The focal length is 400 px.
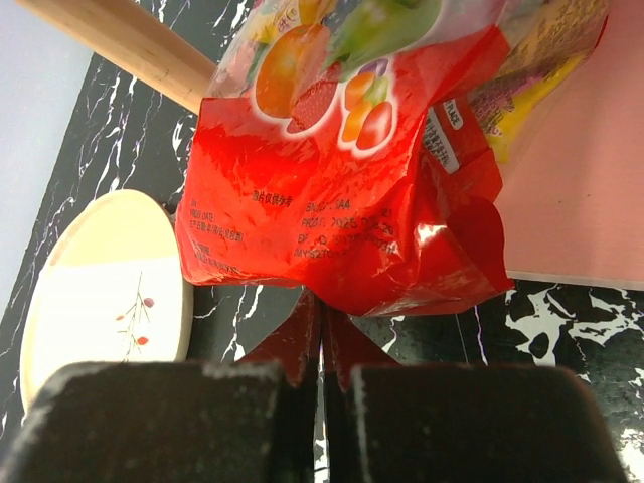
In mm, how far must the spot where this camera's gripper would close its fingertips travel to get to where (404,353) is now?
57

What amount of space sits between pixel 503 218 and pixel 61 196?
1.425 ft

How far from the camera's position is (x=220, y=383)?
0.033m

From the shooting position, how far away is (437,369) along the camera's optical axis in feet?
0.112

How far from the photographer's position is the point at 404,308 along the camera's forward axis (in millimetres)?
109

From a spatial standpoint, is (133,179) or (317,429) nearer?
(317,429)

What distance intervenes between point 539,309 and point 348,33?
0.123m

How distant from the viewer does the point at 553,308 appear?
152mm

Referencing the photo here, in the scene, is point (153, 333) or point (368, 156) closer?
point (368, 156)

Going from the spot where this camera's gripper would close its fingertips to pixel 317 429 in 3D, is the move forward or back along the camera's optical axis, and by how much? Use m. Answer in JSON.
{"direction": "forward", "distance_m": 0.042}

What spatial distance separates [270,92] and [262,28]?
35mm

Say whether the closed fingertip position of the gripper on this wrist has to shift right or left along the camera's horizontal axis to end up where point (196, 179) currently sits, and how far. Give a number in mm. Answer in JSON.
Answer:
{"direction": "left", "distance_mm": 46}

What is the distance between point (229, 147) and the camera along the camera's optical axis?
0.134 meters

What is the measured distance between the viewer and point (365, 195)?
0.302 feet

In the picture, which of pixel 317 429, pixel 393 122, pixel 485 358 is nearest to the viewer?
pixel 393 122

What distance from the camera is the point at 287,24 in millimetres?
137

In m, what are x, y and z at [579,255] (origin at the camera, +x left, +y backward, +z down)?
(-0.083, -0.128, 0.003)

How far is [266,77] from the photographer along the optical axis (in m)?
0.136

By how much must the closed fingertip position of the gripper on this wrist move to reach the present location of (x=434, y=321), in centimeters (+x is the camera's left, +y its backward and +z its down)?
(-5.0, -2.6, 1.4)

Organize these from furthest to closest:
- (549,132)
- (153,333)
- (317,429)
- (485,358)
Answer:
(153,333) → (317,429) → (485,358) → (549,132)

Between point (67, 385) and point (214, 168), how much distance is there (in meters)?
0.112

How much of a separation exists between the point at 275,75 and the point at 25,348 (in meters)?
0.348

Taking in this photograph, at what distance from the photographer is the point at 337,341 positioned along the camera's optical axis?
3.60 inches

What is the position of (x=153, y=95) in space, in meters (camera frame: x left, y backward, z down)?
(0.157, -0.355, -0.137)

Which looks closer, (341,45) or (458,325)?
(341,45)

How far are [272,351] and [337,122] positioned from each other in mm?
62

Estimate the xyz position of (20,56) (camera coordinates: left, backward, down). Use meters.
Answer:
(0.344, -0.440, -0.213)
